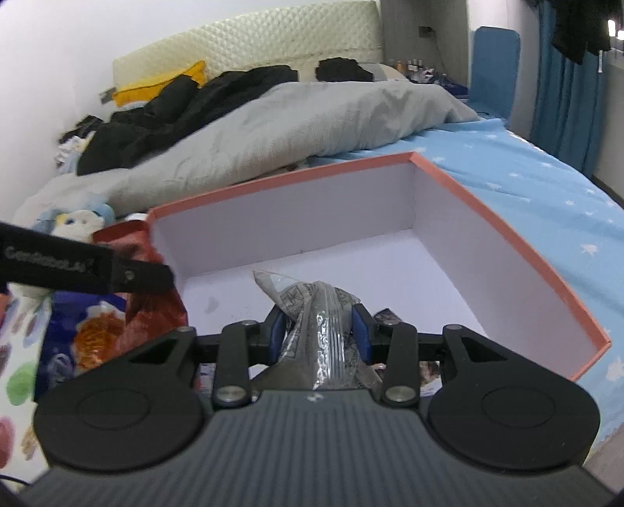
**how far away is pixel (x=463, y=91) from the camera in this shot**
It's roughly 1.45 m from the lens.

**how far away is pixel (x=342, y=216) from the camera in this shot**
It's roughly 0.37 m from the lens.

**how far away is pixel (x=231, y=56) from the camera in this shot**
It's roughly 1.48 m from the lens.

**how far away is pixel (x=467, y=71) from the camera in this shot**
It's roughly 1.38 m from the lens.

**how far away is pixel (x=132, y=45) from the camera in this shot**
It's roughly 1.32 m from the lens.

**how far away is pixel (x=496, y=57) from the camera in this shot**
It's roughly 1.10 m from the lens.

